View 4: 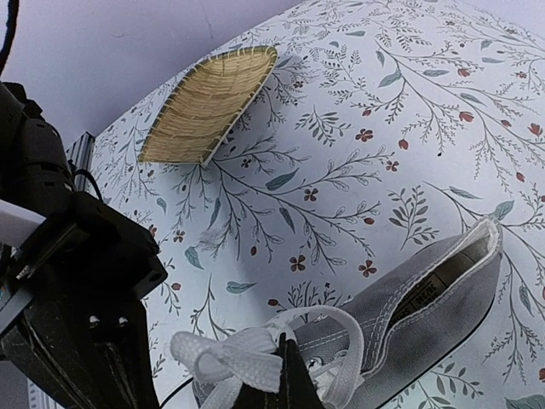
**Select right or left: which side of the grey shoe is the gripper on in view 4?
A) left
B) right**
A

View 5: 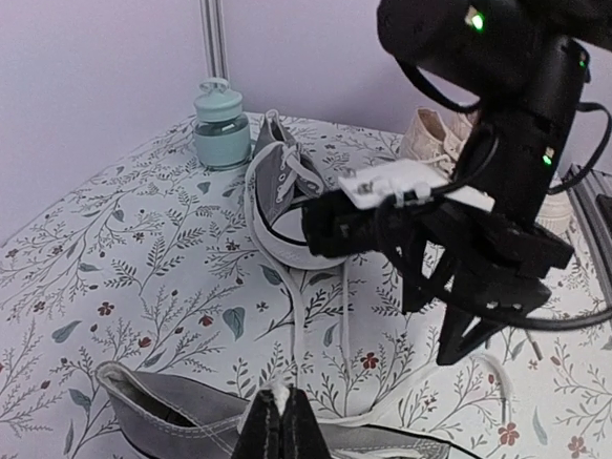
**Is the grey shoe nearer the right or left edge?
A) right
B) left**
B

